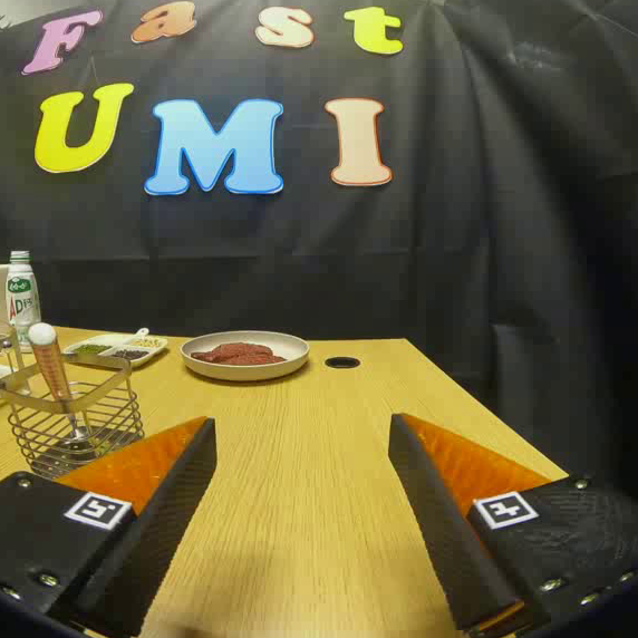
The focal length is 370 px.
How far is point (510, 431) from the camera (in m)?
0.29
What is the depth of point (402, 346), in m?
0.68
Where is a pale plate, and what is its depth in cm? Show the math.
Position in the image: (288, 346)
Edge pixels: (183, 356), (308, 356)
Size in pixels = 308 − 183 = 125 px
Actual size ≈ 19.6 cm
Depth = focal length × actual size ÷ size in pixels = 370 × 19.6 ÷ 125 = 58.0 cm
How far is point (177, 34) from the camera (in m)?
0.81
